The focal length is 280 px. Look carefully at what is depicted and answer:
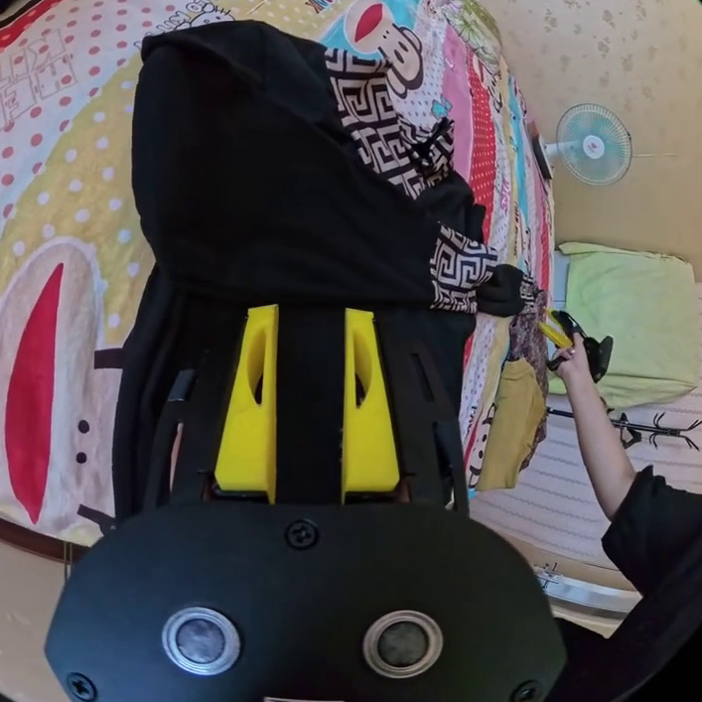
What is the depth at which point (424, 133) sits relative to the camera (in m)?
0.252

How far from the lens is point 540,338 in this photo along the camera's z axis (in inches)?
26.23

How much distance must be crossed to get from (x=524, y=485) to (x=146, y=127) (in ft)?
7.910

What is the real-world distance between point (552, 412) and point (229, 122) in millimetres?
2144

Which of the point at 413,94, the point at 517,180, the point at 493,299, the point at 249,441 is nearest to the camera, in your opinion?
the point at 249,441

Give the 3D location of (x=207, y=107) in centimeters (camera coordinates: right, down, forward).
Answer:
(-7.2, -12.6, 9.7)

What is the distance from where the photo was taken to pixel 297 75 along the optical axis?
135 millimetres

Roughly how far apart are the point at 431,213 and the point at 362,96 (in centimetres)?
13.7

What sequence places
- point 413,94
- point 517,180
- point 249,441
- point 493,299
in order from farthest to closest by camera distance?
point 517,180
point 493,299
point 413,94
point 249,441

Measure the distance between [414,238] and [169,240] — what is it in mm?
222

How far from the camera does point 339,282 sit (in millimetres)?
195

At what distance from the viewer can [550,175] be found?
0.838 meters

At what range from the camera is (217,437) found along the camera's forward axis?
7.0cm

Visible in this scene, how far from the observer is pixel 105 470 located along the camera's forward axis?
0.331 ft

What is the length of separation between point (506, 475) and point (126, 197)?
0.776 m

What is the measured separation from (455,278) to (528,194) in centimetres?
63.5

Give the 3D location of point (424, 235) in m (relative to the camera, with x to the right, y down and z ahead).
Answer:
(0.078, -0.115, 0.267)

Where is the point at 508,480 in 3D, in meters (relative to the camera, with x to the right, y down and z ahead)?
(0.385, 0.316, 0.593)

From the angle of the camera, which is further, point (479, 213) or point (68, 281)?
point (479, 213)

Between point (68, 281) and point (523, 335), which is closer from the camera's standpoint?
point (68, 281)

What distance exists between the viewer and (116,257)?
0.327 ft

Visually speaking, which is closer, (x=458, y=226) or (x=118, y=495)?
(x=118, y=495)

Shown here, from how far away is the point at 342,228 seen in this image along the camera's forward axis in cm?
19.5
